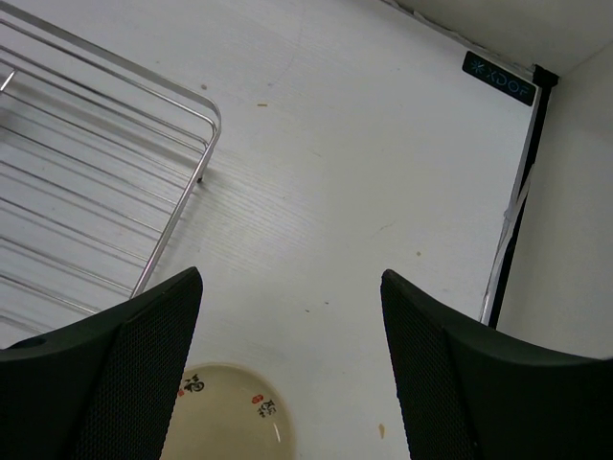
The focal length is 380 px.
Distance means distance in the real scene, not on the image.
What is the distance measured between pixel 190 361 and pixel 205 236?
4.89 inches

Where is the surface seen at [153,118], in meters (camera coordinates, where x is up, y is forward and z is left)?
(0.124, 0.394, 0.162)

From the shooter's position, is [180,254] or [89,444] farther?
[180,254]

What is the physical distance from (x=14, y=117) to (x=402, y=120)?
41.6 centimetres

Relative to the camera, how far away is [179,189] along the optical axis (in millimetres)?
389

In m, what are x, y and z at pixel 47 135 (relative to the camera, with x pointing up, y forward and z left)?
(0.100, 0.371, 0.260)

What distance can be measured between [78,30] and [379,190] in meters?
0.37

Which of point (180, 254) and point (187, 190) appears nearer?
point (187, 190)

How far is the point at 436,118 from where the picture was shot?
46.5 cm

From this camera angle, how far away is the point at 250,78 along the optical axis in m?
0.42

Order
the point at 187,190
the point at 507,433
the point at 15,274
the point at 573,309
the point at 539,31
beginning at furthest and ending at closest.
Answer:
the point at 539,31 → the point at 573,309 → the point at 15,274 → the point at 187,190 → the point at 507,433

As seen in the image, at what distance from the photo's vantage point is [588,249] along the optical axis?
1.236 ft

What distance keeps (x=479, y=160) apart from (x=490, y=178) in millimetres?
27

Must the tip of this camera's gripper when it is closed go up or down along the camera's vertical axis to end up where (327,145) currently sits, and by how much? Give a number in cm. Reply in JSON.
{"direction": "up", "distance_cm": 12.0}

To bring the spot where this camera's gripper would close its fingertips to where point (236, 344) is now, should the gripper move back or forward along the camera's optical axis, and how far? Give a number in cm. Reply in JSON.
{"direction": "forward", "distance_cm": 22.4}

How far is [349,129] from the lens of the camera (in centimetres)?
43.8

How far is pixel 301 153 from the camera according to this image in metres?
0.42

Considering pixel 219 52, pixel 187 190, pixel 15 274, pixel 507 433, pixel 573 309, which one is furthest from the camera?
pixel 219 52

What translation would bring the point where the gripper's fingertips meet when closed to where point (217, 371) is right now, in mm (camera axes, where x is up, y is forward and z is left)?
(-113, 208, 79)

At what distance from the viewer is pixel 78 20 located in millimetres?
397

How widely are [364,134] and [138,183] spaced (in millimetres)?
256

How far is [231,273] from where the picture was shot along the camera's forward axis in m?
0.38

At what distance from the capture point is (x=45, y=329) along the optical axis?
343mm

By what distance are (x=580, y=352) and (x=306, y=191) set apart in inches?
12.15

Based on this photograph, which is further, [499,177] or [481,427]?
[499,177]

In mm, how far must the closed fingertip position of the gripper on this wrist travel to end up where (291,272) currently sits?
249

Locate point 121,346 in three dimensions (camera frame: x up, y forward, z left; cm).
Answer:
(-2.5, 8.5, 4.2)
